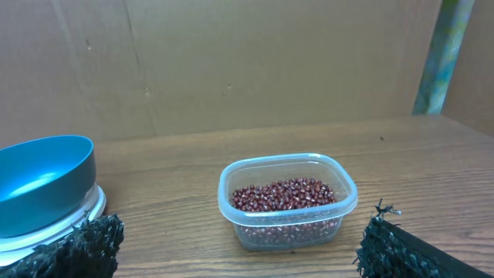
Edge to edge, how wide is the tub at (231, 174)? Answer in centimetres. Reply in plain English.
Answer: The estimated width of the tub at (231, 174) is 15.1 cm.
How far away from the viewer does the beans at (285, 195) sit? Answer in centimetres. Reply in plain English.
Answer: In this image, the depth of the beans at (285, 195) is roughly 32.6 cm.
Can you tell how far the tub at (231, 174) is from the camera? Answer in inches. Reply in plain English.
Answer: The camera is separated from the tub at (231, 174) by 13.1 in.
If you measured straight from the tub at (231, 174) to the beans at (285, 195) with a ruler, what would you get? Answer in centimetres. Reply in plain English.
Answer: Measured point to point, the tub at (231, 174) and the beans at (285, 195) are 7.7 cm apart.
